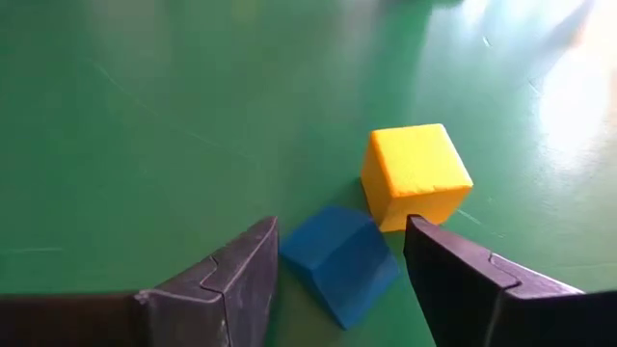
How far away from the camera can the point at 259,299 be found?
0.272ft

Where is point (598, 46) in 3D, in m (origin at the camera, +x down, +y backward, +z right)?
(-0.085, -0.208, 0.187)

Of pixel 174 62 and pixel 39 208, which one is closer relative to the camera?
pixel 39 208

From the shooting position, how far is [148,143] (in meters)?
0.15

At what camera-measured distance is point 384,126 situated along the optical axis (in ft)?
0.53

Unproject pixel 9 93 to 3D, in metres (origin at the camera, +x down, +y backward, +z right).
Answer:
(-0.044, -0.169, -0.167)

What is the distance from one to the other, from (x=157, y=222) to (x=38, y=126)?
0.09 meters

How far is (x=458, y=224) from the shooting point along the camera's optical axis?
0.428ft

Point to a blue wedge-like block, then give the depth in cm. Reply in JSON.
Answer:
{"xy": [337, 260], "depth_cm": 10.1}

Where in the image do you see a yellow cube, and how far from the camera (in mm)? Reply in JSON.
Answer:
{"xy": [416, 172], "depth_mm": 106}

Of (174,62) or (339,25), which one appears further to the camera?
(339,25)

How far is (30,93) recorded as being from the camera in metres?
0.17

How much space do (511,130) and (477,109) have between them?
20 mm

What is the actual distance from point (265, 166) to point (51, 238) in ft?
0.29

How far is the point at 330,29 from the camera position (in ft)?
0.69

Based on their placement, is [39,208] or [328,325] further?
[39,208]

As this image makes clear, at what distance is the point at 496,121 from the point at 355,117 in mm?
75

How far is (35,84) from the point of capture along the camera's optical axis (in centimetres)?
17.3

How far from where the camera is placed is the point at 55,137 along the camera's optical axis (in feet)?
0.50
